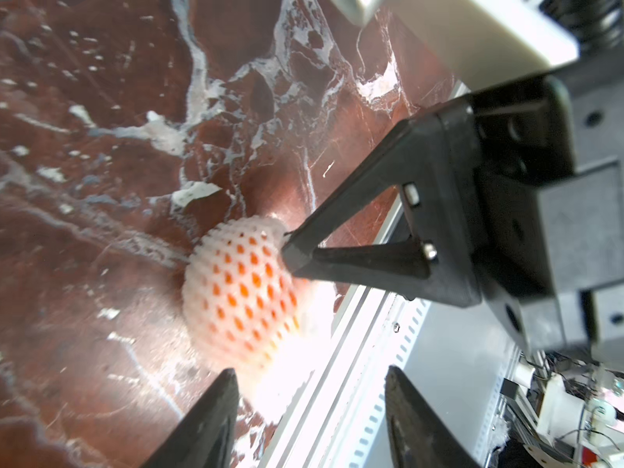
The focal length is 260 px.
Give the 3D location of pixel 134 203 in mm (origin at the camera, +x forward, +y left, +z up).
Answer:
(137, 93, 15)

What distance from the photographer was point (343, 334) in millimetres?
244

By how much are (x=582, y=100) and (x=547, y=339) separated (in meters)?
0.058

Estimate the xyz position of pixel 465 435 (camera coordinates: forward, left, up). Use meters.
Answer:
(0.449, -0.260, -0.322)

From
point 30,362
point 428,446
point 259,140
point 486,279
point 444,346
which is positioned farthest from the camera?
point 444,346

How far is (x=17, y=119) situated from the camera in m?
0.109

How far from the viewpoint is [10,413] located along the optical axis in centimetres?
11.6

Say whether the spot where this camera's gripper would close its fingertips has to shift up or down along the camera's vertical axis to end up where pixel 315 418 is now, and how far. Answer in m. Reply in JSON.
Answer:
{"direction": "down", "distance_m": 0.101}

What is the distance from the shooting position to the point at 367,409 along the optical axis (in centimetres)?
27.2

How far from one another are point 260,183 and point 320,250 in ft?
0.252

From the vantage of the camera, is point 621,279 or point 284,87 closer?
point 621,279

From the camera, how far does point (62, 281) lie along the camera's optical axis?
123 millimetres

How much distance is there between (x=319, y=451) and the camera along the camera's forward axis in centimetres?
23.7

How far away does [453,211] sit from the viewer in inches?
3.44

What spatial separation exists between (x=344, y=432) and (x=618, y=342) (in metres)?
0.248

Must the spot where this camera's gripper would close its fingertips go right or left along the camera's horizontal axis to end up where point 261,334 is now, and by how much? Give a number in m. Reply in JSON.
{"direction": "left", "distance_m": 0.023}

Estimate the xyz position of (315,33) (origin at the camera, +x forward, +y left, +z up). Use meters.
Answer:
(0.195, -0.003, 0.140)

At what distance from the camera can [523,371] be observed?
60.5 cm

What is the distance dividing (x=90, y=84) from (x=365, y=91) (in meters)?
0.194

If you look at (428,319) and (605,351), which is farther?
(428,319)

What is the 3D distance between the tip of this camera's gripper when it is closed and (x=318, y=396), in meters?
0.159

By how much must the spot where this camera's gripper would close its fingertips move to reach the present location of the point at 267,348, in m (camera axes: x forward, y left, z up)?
(0.026, 0.020, 0.001)

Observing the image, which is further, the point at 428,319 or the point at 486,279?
the point at 428,319

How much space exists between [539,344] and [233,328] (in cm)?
11.1

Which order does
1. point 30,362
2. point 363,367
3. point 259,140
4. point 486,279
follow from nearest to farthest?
point 486,279 < point 30,362 < point 259,140 < point 363,367

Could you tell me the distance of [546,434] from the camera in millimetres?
679

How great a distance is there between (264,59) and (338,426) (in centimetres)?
29.4
